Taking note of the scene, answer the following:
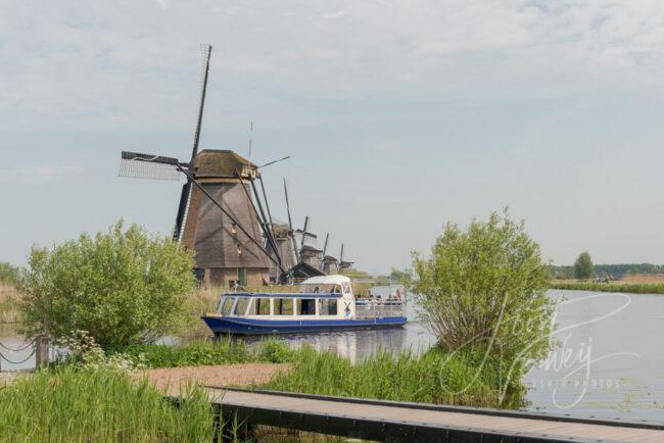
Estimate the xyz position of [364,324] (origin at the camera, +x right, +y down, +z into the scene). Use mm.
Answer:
(1756, 5599, 44441)

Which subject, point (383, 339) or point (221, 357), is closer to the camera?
point (221, 357)

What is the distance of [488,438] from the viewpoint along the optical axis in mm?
9065

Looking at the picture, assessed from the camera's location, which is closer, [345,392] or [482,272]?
[345,392]

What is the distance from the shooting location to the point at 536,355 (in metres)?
17.8

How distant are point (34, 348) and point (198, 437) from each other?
11572 mm

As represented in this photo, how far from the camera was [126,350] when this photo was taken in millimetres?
20412

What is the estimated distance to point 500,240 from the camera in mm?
18516

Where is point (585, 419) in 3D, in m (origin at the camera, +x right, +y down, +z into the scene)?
(3.14, 2.44, 10.00)

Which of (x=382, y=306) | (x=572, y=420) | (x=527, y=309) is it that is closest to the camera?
(x=572, y=420)

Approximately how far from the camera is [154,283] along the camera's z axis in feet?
70.7

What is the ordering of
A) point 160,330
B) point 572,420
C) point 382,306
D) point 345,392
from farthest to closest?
point 382,306 → point 160,330 → point 345,392 → point 572,420

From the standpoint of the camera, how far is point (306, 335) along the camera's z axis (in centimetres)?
4079

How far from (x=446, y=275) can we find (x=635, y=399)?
16.4ft

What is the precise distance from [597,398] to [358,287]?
162 ft

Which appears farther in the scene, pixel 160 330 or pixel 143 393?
pixel 160 330

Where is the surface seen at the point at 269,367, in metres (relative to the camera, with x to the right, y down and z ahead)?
(-1.45, 3.38, 18.85)

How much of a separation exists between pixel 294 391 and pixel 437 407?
12.8 ft

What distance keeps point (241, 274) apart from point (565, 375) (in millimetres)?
33554

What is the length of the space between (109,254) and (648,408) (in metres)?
13.4

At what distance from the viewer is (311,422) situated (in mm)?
10723

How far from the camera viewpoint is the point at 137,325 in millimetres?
21040

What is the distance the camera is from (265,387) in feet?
49.7
